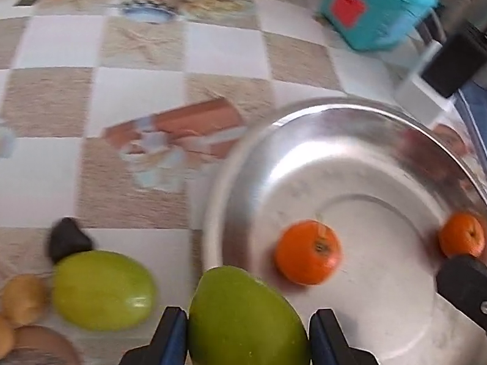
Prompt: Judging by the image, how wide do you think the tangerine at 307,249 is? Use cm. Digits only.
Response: 3.5

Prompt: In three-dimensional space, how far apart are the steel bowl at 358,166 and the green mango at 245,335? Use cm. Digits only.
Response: 19.6

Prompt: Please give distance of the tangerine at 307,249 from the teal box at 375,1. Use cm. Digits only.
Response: 23.9

